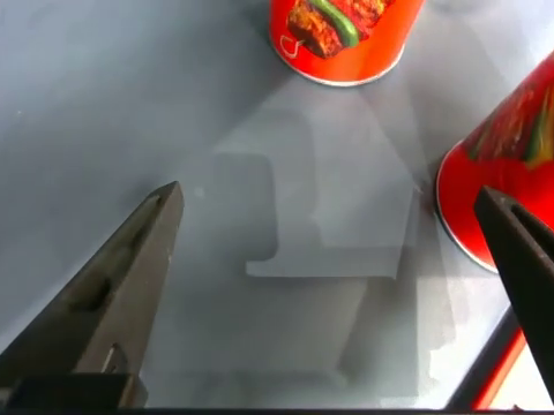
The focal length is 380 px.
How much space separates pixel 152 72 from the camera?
0.18 metres

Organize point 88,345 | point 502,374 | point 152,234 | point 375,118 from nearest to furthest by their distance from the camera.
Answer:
1. point 88,345
2. point 152,234
3. point 502,374
4. point 375,118

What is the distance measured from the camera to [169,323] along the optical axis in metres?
0.14

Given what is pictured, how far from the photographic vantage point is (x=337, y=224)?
0.15 meters

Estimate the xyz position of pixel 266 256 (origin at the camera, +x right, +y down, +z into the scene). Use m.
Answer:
(-0.004, 0.019, 0.149)

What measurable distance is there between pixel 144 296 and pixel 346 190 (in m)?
0.09

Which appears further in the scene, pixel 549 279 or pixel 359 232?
pixel 359 232

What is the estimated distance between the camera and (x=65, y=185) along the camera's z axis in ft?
0.52

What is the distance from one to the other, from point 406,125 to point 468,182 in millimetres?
45

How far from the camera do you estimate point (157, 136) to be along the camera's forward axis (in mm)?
167

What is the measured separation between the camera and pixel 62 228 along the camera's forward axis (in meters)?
0.15

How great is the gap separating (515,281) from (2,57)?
0.23 metres

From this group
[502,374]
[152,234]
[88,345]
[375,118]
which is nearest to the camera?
[88,345]

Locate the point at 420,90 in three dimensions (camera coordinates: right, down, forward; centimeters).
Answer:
(6.8, -5.6, 17.6)

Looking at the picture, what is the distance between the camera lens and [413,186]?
15.9 centimetres

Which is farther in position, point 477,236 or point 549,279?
point 477,236

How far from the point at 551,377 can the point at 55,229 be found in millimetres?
169

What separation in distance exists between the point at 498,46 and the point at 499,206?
0.12m

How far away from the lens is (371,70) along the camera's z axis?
17.2 centimetres

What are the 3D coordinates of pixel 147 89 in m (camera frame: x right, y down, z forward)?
(-0.058, -0.053, 0.175)

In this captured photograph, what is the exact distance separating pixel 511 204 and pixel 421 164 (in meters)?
0.06

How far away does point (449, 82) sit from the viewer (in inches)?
6.96

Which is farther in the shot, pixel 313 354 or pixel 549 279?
pixel 313 354
